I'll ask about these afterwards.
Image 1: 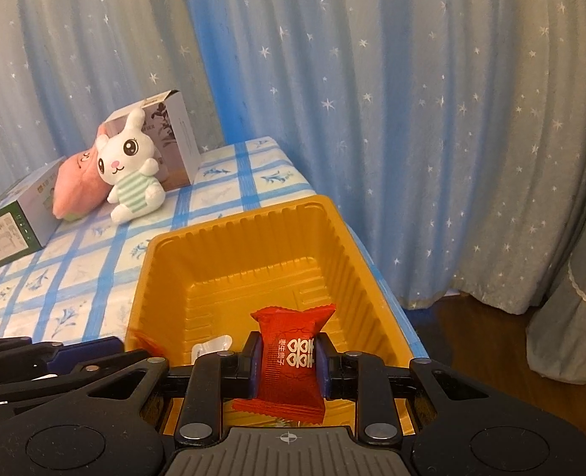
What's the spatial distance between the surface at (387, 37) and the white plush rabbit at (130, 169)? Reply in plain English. approx 60 cm
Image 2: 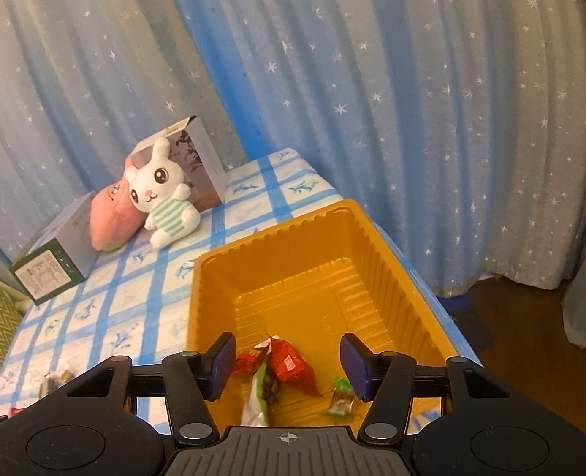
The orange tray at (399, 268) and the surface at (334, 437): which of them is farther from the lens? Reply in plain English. The orange tray at (399, 268) is further away.
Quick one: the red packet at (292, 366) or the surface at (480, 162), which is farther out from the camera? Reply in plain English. It would be the surface at (480, 162).
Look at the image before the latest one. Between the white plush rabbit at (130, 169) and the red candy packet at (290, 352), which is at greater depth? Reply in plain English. The white plush rabbit is the more distant one.
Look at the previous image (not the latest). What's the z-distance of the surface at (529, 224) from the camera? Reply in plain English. 85 cm or so.
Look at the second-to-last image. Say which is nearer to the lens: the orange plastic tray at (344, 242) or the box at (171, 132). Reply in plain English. Pretty sure it's the orange plastic tray.
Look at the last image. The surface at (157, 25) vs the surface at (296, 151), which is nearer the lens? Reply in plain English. The surface at (157, 25).
